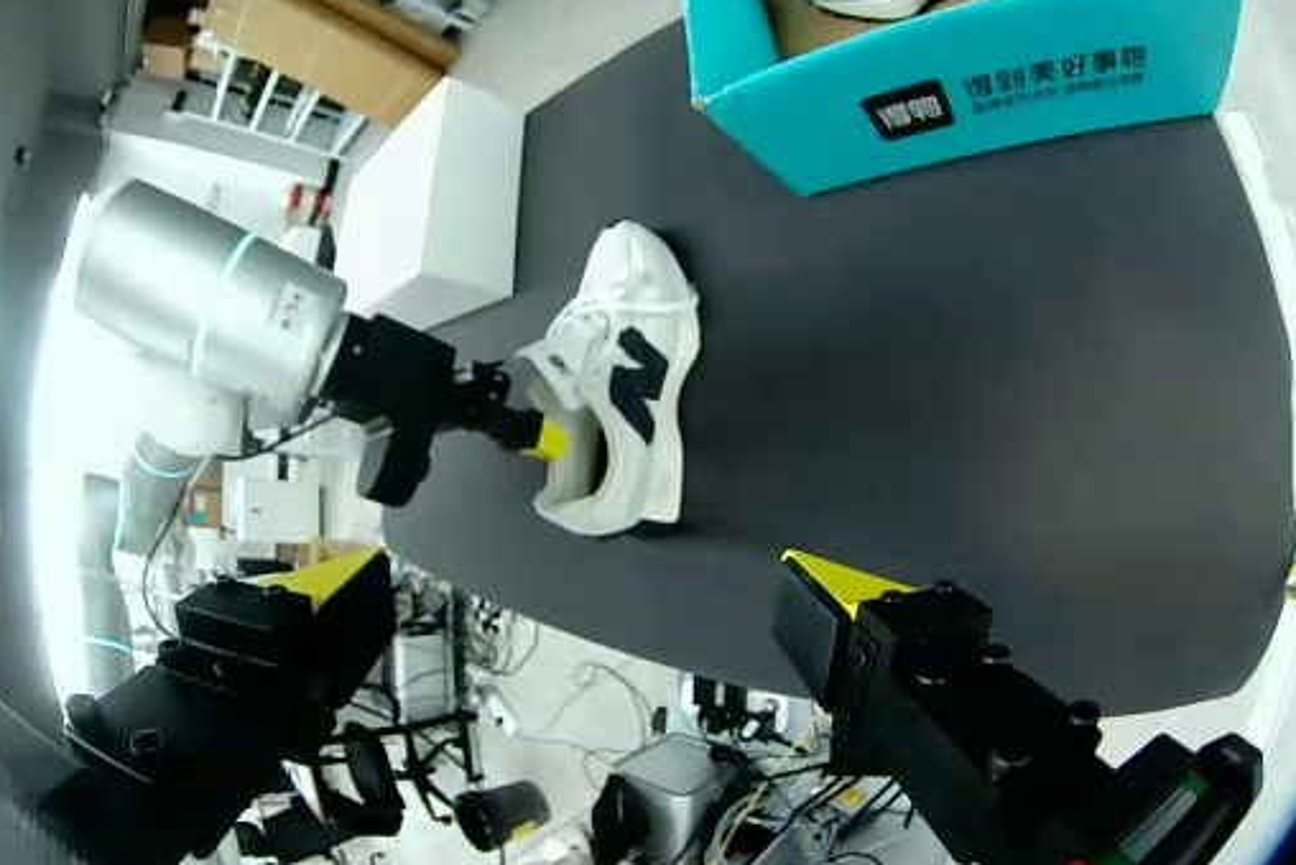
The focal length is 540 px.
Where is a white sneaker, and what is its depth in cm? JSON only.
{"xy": [616, 355], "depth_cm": 44.5}
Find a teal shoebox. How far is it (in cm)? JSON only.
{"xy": [983, 49], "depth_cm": 20.4}
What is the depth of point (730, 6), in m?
0.38
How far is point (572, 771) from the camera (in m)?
1.46
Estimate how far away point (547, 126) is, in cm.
71.4
